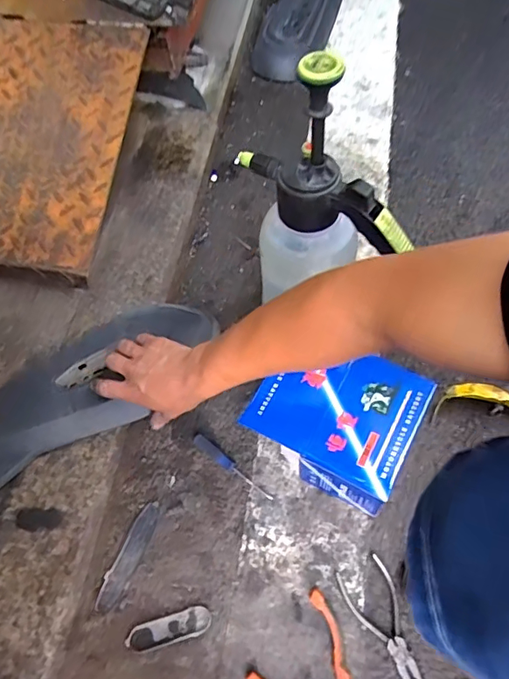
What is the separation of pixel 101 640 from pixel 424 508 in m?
0.483

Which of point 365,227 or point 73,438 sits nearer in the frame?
point 365,227

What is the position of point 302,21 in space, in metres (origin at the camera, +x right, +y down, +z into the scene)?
(0.099, -0.658, 1.008)

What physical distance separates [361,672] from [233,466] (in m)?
0.262

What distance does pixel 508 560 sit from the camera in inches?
7.69

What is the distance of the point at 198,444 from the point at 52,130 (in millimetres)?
533

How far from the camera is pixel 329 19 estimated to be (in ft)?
3.429

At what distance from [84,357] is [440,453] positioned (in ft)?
1.581

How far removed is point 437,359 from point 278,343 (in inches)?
6.26

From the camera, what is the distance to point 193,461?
2.177 feet

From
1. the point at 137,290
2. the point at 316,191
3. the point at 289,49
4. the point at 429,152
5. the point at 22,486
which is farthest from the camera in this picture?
the point at 289,49

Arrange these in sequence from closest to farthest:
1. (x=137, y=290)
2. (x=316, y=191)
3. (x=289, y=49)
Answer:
1. (x=316, y=191)
2. (x=137, y=290)
3. (x=289, y=49)

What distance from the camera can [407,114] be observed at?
90.1 centimetres

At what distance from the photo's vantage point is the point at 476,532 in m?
0.210

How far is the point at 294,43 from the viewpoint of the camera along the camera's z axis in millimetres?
1013

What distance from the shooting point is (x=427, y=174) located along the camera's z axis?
0.865 meters

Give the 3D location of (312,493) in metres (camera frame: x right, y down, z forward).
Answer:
(0.073, 0.193, 0.629)

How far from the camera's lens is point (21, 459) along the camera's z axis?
1.981 feet

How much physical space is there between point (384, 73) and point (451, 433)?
74.0cm

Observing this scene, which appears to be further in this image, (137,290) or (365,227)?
(137,290)

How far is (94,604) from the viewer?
22.90 inches

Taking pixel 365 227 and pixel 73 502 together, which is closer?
pixel 365 227

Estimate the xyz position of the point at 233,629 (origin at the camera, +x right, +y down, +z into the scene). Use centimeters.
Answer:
(-2.4, 32.6, 56.8)
